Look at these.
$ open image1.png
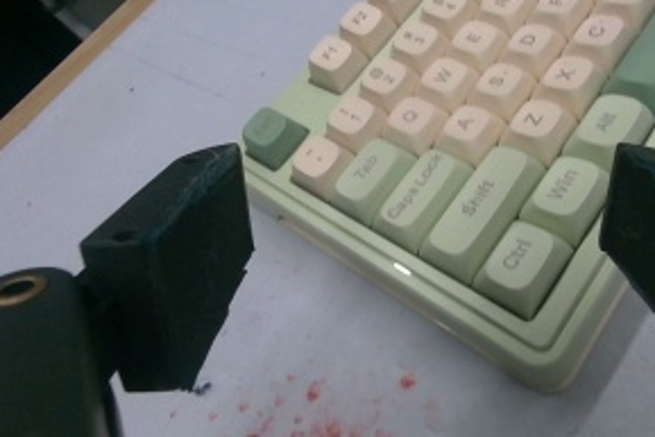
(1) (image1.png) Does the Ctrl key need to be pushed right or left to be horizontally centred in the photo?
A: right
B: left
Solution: B
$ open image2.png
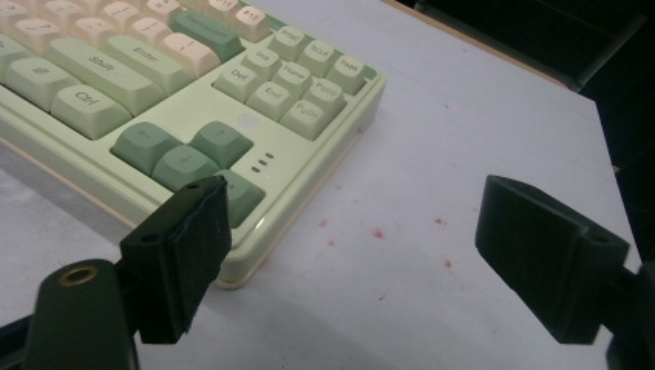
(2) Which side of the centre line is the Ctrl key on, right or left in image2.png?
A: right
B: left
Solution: B
